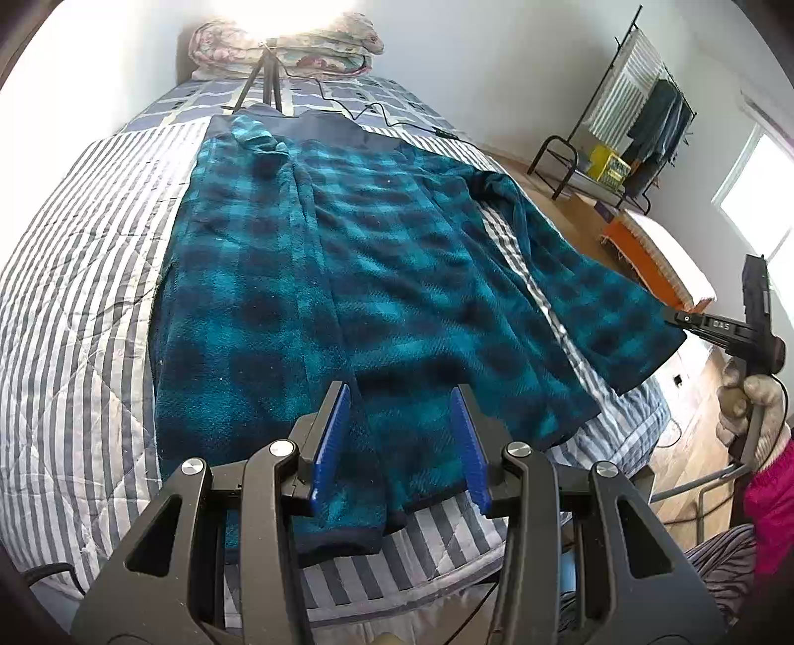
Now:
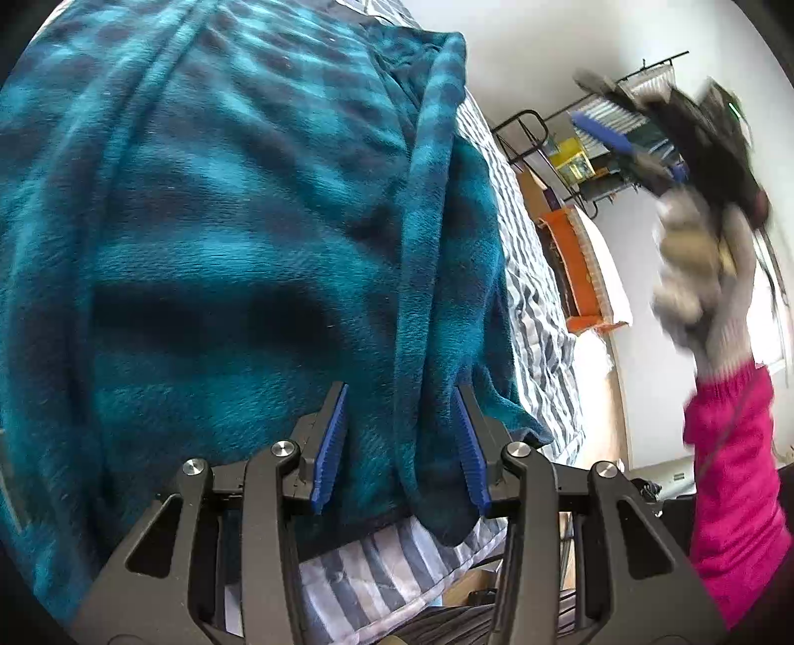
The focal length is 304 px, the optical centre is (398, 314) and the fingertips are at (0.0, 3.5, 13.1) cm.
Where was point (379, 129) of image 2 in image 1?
[451, 251]
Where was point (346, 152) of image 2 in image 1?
[440, 275]
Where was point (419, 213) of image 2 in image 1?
[492, 297]
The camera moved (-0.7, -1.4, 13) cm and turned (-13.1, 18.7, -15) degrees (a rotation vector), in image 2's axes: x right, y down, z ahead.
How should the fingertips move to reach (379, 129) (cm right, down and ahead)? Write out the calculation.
Match in image 1: (451, 251)
Lens distortion: too large to triangulate
Depth: about 18.1 cm
Right of the camera: about -1.3 cm
Down from the camera: about -12.7 cm
Offset = (right, down, depth) - fingertips = (-1.3, -12.7, 18.1) - (0.0, 3.5, 13.1) = (-1.3, -16.2, 5.0) cm
Between the fingers? no
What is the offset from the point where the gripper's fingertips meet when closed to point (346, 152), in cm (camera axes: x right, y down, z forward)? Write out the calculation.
Match in image 1: (440, 275)
Lens distortion: too large to triangulate
Depth: about 15.6 cm
Right of the camera: about -3.0 cm
Down from the camera: about -9.4 cm
Offset = (right, down, depth) - fingertips = (-3.0, -9.4, 15.6) - (0.0, 3.5, 13.1) = (-3.0, -12.9, 2.5) cm
Between the fingers? no
